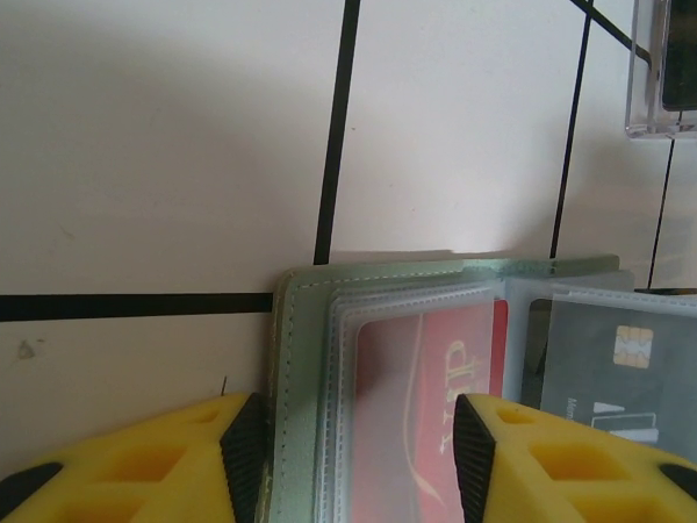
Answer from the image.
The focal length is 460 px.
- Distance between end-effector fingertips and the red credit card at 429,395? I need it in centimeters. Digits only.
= 3
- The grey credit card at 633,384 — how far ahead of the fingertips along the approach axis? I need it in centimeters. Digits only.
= 2
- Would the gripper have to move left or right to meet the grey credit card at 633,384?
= right
